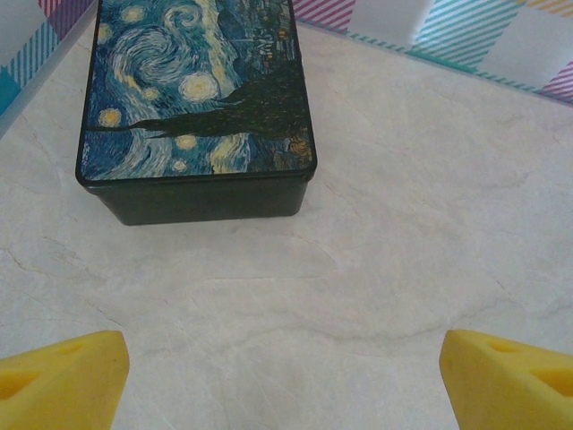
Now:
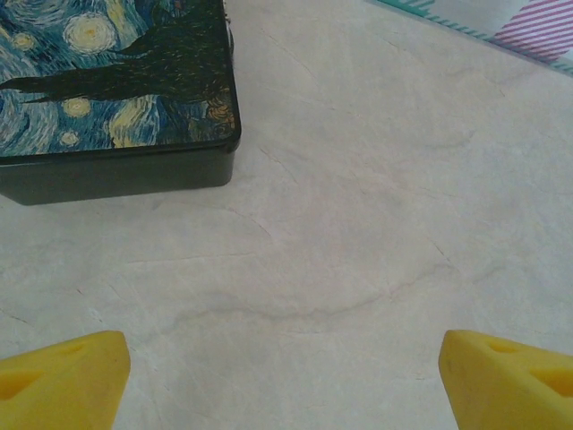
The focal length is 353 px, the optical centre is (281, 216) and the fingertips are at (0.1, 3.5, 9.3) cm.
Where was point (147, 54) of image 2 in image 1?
[241, 102]
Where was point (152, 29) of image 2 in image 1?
[246, 83]
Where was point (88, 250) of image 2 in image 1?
[174, 266]
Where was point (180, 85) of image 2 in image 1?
[267, 126]
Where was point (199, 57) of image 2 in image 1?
[283, 104]
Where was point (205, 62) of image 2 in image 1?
[287, 108]
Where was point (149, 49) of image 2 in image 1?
[243, 98]
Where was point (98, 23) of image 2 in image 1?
[204, 80]
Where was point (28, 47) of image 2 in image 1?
[153, 98]
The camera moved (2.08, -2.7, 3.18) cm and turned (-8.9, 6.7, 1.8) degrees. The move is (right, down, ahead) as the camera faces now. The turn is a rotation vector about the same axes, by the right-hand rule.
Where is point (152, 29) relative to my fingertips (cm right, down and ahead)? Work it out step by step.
In image 1: (246, 83)
Lens distortion: small
Without the rotation = (246, 83) rotated by (8.9, -6.7, -1.8) degrees = (194, 14)
Parallax in x = 194 - 152 = 42 px
Pixels from centre = 194 - 281 = -87 px
Depth = (focal length × move right - pixels from centre × move ahead) / parallax = (353 × 2.08 - (-87) × 3.18) / 42 = (734.24 - (-276.66)) / 42 = 1010.9 / 42 = 24.1 cm
Right of the camera ≈ -8.9 cm
Down from the camera ≈ -13.0 cm
Offset = (right, down, depth) - fingertips = (-8.9, -13.0, 24.1) - (0.1, 3.5, 9.3) = (-9.0, -16.5, 14.8) cm
Is that point where the fingertips would close? no
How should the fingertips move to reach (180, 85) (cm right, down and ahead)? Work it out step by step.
In image 1: (267, 126)
Lens distortion: small
Without the rotation = (267, 126) rotated by (8.9, -6.7, -1.8) degrees = (219, 64)
Parallax in x = 219 - 180 = 39 px
Pixels from centre = 219 - 281 = -62 px
Depth = (focal length × move right - pixels from centre × move ahead) / parallax = (353 × 2.08 - (-62) × 3.18) / 39 = (734.24 - (-197.16)) / 39 = 931.4 / 39 = 23.9 cm
Right of the camera = (x - centre x) × depth / focal length = (180 - 281) × 23.9 / 353 = -6.8 cm
Down from the camera = (y - centre y) × depth / focal length = (85 - 216) × 23.9 / 353 = -8.9 cm
Offset = (right, down, depth) - fingertips = (-6.8, -8.9, 23.9) - (0.1, 3.5, 9.3) = (-6.9, -12.4, 14.6) cm
Is that point where the fingertips would close? no
